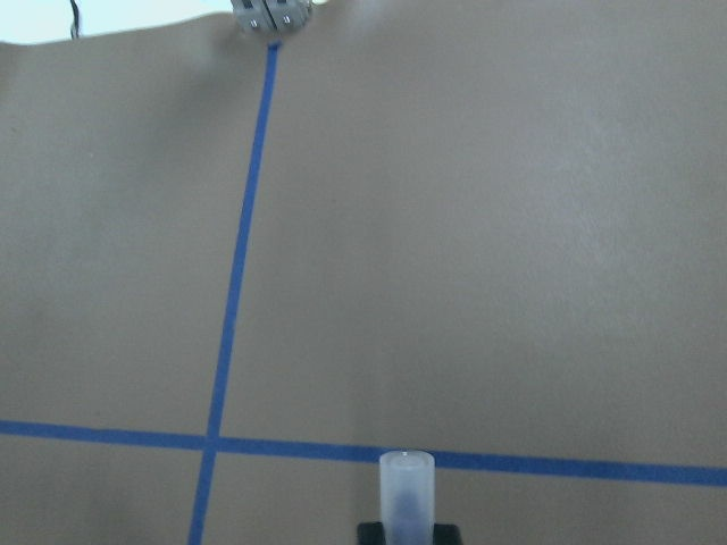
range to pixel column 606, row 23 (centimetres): 44.6
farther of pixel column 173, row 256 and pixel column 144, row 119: pixel column 144, row 119
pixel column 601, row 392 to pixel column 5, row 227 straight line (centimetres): 54.4
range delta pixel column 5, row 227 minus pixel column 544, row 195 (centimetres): 11.5
